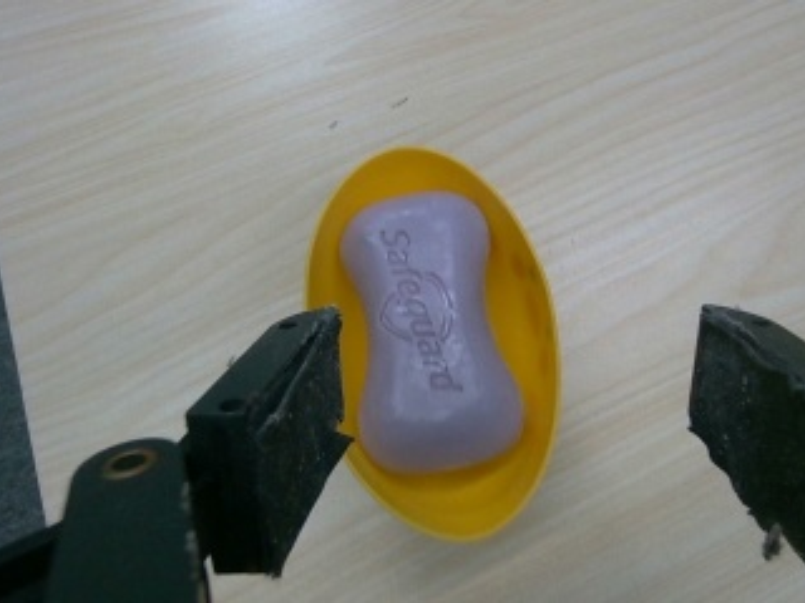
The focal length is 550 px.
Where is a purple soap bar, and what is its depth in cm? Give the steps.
Pixel: (441, 420)
Opposite edges: (419, 194), (445, 469)
Size in pixels = √((445 − 419)² + (469 − 194)²) = 276 px
Physical size ≈ 8.7 cm
Depth = focal length × physical size / size in pixels = 550 × 8.7 / 276 = 17.3 cm
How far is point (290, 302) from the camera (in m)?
0.225
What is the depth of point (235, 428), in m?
0.067
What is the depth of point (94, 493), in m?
0.061
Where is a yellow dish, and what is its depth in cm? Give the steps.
Pixel: (459, 506)
Opposite edges: (390, 152), (489, 534)
Size in pixels = √((489 − 390)² + (534 − 152)²) = 395 px
Physical size ≈ 12.5 cm
Depth = focal length × physical size / size in pixels = 550 × 12.5 / 395 = 17.4 cm
